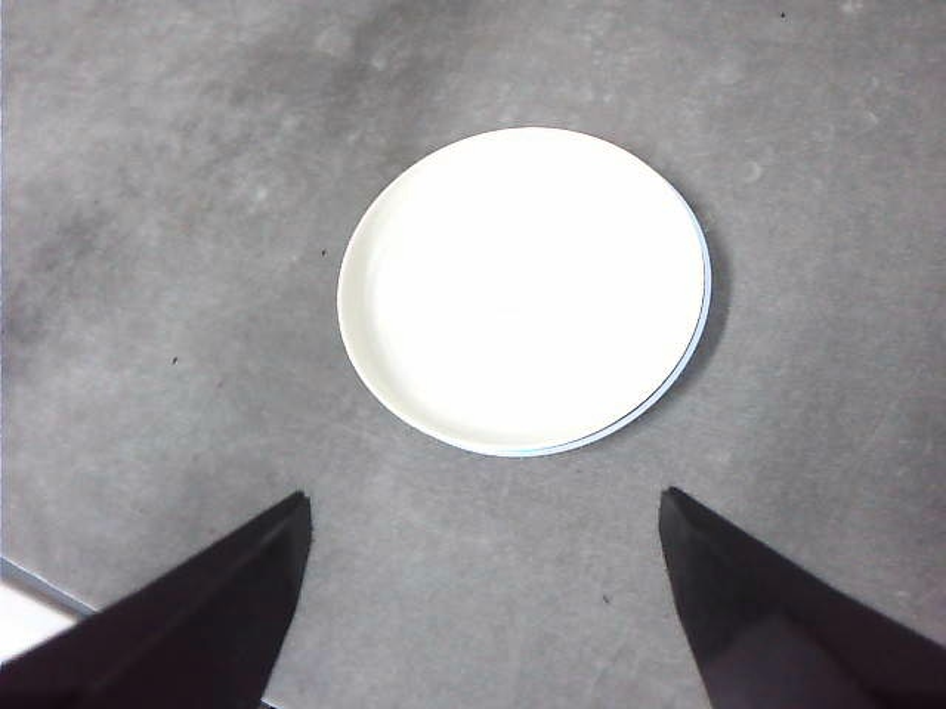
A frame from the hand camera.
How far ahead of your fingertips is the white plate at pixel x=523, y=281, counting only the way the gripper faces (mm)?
288 millimeters
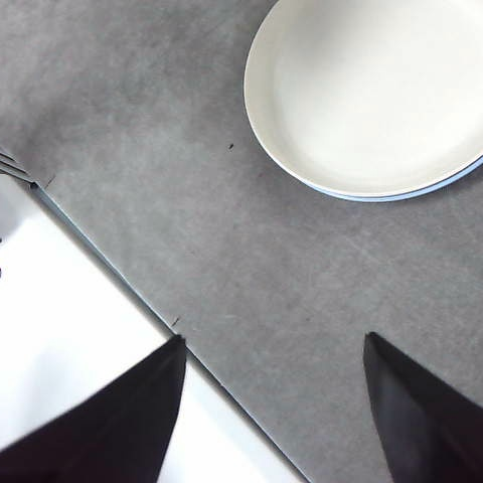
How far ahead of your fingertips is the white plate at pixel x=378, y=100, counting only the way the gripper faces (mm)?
259 millimeters
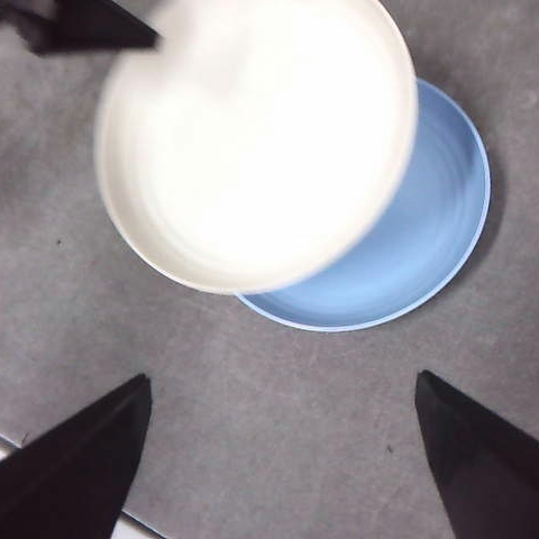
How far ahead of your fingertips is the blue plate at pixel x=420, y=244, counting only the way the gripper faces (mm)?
222 millimeters
